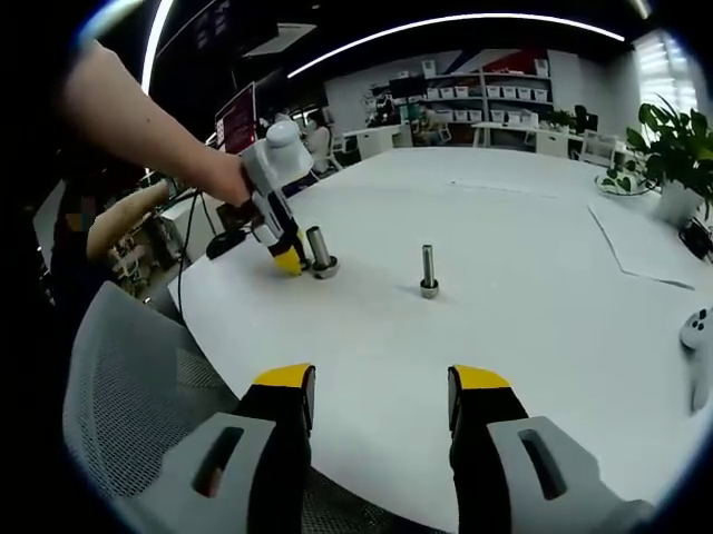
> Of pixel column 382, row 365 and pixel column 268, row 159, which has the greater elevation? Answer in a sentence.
The one that's higher is pixel column 268, row 159.
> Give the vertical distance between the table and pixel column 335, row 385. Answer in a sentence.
Relative to the table, the height of pixel column 335, row 385 is 0 mm.
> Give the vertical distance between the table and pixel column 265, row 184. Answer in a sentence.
Measured up from the table, pixel column 265, row 184 is at 142 mm.
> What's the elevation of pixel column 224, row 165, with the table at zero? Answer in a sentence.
Relative to the table, the height of pixel column 224, row 165 is 184 mm.
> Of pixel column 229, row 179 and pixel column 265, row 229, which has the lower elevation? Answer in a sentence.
The one that's lower is pixel column 265, row 229.
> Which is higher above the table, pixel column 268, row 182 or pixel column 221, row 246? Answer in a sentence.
The one that's higher is pixel column 268, row 182.
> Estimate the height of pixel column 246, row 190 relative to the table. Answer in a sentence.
Measured up from the table, pixel column 246, row 190 is at 144 mm.
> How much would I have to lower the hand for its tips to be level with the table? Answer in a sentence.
The tool tip's height over the table is 62 mm.
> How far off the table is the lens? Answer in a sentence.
The lens's height over the table is 182 mm.
